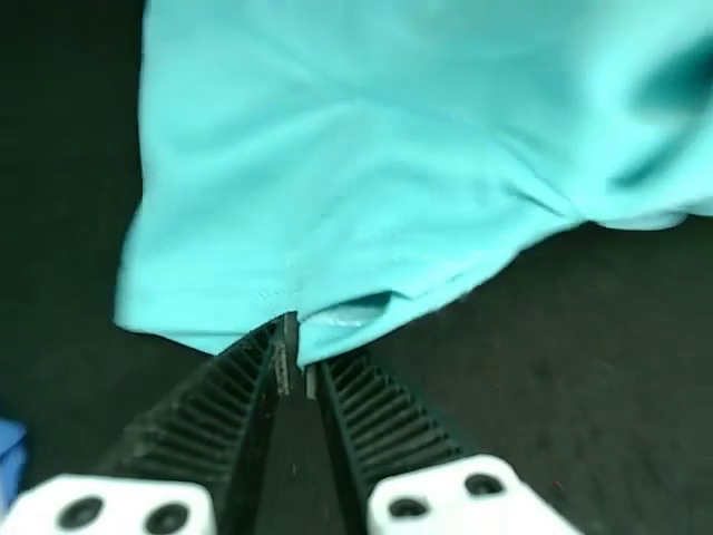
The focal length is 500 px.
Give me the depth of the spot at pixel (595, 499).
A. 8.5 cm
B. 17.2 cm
B
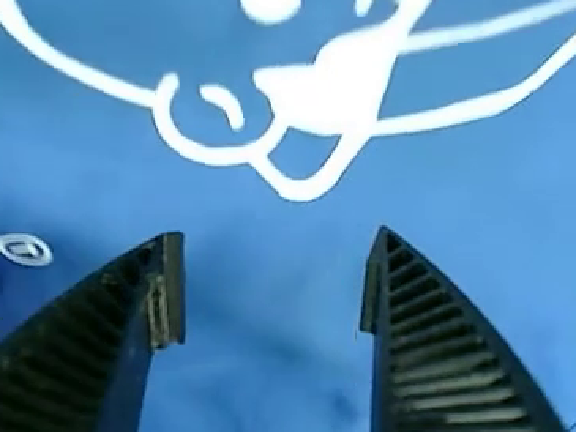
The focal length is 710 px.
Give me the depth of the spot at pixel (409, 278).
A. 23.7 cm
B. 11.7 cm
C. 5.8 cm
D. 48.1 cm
B
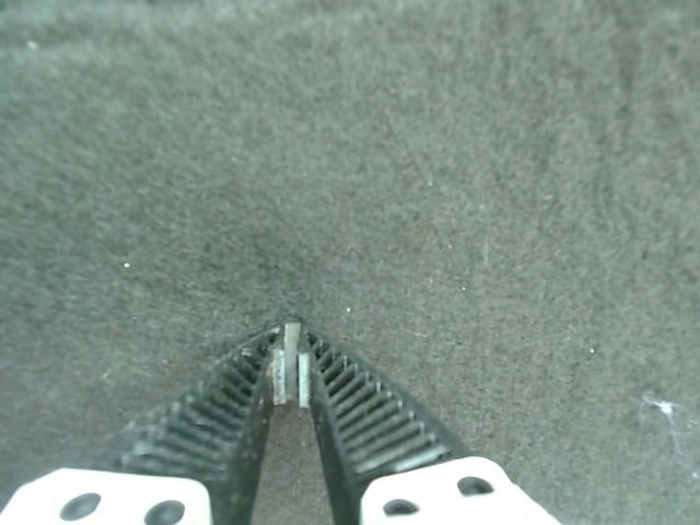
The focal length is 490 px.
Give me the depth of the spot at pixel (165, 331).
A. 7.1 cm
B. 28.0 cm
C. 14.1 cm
C
